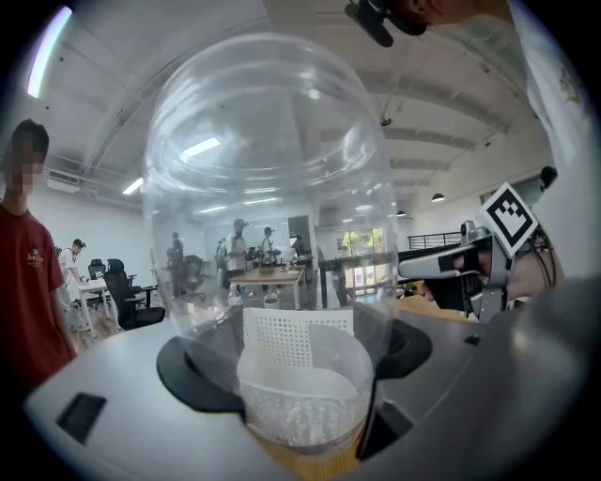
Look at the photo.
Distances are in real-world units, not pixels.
Measured point to point, point (x=400, y=122) and point (x=395, y=153) are 1.24 m apart.
From the camera's viewpoint, the farther of point (x=400, y=122) and point (x=395, y=153) is point (x=395, y=153).
